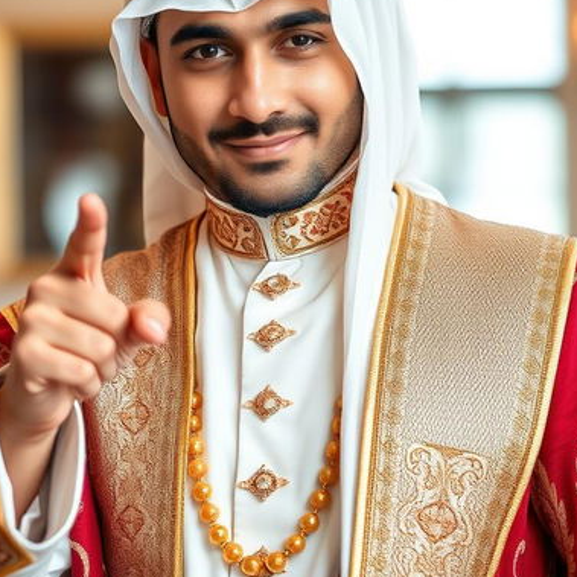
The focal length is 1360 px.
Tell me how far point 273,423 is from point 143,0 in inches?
21.1

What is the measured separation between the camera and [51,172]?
7.72 m

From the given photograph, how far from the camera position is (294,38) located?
63.1 inches

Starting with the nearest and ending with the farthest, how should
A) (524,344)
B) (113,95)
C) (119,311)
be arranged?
(119,311) < (524,344) < (113,95)

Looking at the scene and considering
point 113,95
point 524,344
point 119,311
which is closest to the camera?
point 119,311

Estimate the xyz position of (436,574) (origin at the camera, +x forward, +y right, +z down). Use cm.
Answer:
(152, 16, 32)

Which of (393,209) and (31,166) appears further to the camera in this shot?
(31,166)

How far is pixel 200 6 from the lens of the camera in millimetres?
1576

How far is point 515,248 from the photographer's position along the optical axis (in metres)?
1.64

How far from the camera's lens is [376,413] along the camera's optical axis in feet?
5.11

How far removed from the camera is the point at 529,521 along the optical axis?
62.4 inches

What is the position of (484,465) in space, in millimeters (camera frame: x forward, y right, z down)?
(1529, 221, 199)

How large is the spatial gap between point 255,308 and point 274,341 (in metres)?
0.06

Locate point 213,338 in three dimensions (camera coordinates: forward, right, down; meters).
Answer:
(1.70, -0.09, 0.06)

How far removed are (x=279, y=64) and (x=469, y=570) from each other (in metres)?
0.62

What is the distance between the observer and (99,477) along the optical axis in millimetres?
1668

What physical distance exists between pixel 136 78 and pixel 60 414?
556 millimetres

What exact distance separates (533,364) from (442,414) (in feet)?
0.39

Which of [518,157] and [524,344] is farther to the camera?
[518,157]

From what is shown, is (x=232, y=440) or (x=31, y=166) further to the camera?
(x=31, y=166)

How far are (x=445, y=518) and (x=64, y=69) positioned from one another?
6526 millimetres

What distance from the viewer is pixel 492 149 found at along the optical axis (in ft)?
25.2

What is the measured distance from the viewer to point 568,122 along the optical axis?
24.9 feet
